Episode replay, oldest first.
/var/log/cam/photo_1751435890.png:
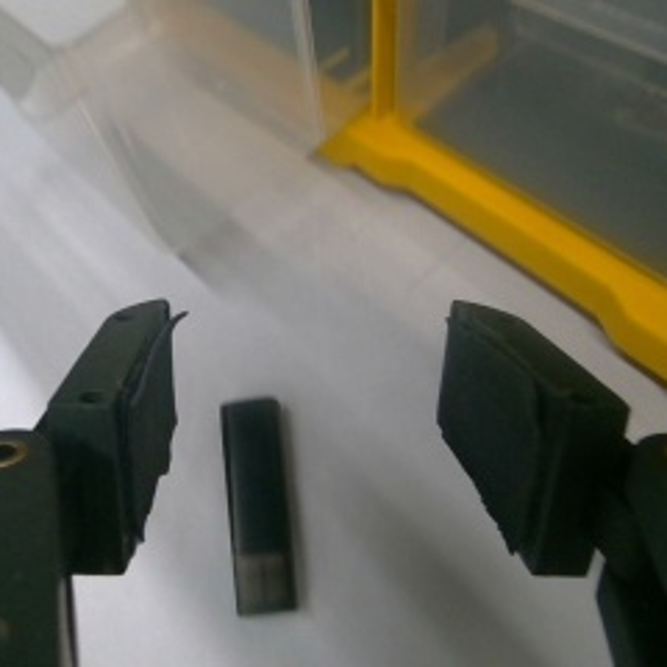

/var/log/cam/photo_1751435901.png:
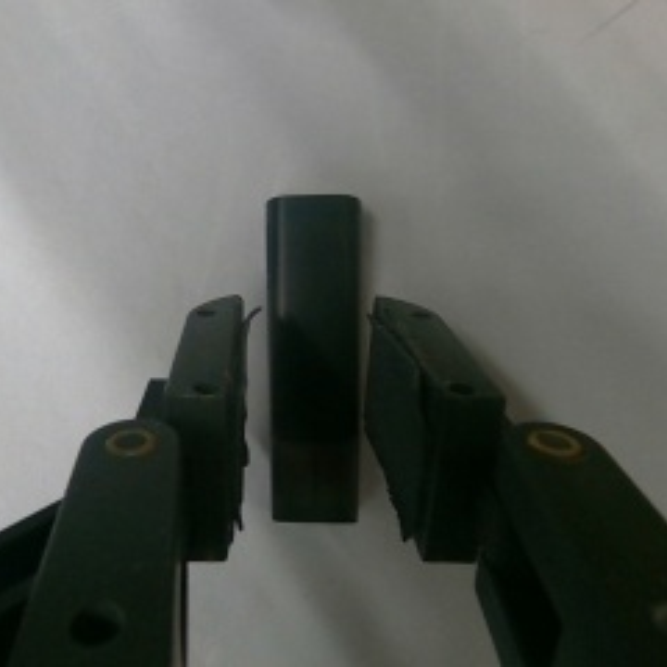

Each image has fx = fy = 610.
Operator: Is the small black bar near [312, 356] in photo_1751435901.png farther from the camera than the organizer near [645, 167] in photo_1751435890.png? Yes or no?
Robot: no
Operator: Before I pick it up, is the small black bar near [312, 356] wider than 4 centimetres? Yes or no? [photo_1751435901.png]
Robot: no
